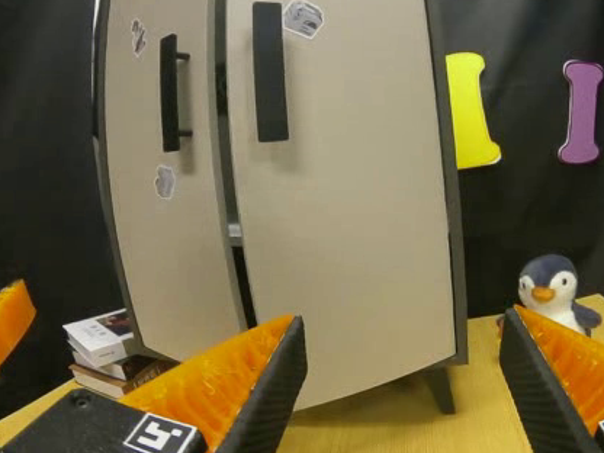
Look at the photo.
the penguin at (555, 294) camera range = 556 mm.
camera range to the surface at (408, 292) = 461 mm.
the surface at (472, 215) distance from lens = 969 mm.
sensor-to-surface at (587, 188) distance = 891 mm.
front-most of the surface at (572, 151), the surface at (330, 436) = The surface at (330, 436).
